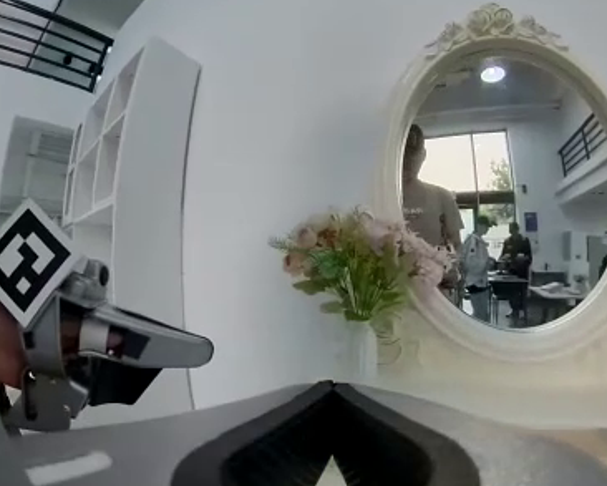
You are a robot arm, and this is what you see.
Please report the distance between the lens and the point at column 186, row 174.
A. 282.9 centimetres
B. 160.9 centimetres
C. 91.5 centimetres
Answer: C
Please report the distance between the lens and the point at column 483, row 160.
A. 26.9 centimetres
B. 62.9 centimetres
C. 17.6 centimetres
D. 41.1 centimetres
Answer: D
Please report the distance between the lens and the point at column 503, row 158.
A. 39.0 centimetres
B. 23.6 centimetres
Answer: A
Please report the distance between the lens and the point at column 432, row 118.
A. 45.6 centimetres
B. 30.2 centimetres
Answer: A
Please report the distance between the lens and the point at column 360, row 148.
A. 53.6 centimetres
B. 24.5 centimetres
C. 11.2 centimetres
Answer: A
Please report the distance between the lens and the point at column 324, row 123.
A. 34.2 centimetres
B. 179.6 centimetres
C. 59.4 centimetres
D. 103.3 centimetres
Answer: C
